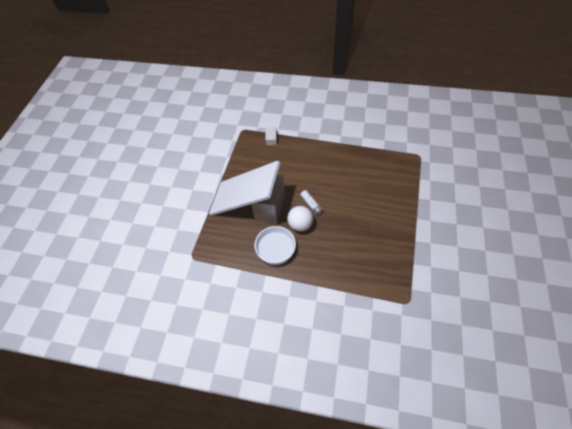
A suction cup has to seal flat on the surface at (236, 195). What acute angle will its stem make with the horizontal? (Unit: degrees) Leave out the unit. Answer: 53
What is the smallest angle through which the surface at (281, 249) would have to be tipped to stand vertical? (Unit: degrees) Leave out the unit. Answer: 90
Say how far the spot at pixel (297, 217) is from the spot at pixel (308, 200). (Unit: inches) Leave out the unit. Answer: 2.4
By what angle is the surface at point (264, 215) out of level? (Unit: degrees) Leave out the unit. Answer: 90
